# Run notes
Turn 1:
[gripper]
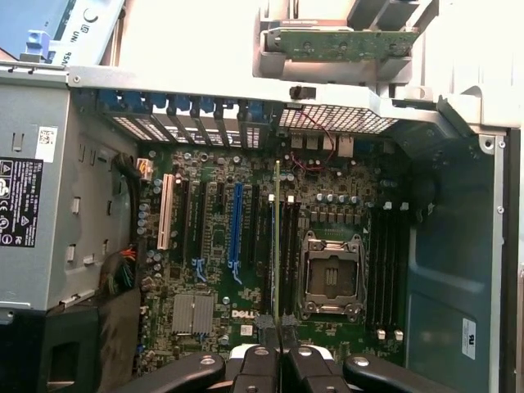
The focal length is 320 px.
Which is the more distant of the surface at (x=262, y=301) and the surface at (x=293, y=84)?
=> It would be the surface at (x=262, y=301).
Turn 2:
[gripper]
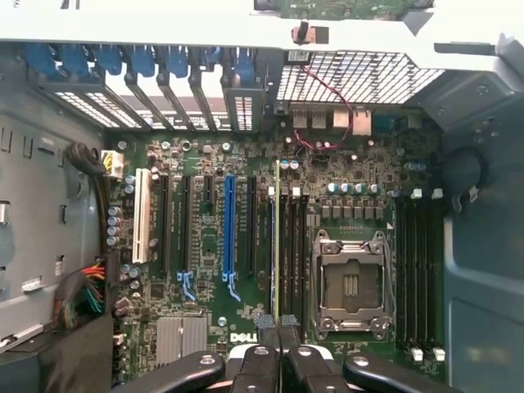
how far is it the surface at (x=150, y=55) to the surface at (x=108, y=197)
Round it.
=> Straight line: 16 centimeters.
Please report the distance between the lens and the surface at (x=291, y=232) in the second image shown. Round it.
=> About 31 centimeters from the camera.
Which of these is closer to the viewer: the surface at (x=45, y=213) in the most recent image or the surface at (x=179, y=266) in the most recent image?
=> The surface at (x=45, y=213) in the most recent image is closer to the camera.
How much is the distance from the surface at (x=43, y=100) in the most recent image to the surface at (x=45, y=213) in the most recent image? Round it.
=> It comes to 8 centimeters.
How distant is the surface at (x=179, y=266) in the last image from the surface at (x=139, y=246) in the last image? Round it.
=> The distance is about 4 centimeters.
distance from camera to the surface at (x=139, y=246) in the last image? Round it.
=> Somewhere near 29 centimeters.
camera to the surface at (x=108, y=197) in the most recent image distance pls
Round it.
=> The camera is 30 centimeters from the surface at (x=108, y=197) in the most recent image.
